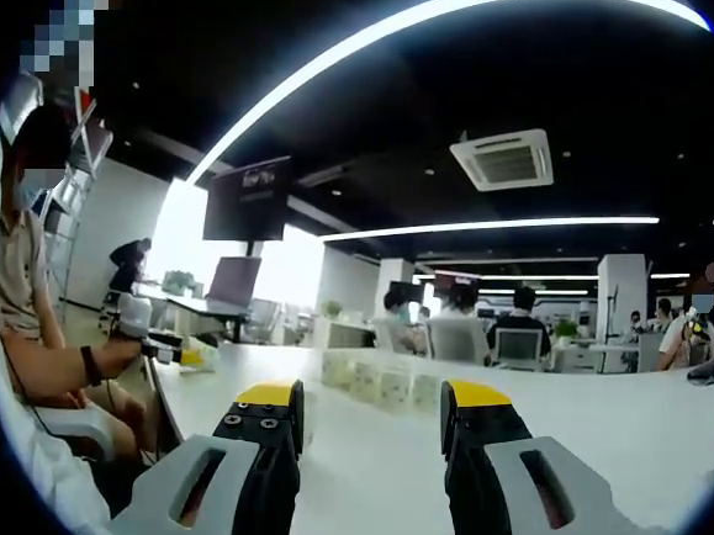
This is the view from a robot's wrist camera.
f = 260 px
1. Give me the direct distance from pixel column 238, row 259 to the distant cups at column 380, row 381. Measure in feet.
I'd say 3.0 feet.
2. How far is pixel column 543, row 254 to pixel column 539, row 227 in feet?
Roughly 3.7 feet.
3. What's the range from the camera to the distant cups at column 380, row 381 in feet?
Looks like 1.6 feet.
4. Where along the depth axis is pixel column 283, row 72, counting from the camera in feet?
It's roughly 6.4 feet from the lens.
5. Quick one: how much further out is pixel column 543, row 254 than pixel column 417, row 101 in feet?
Depth difference is 7.9 feet.
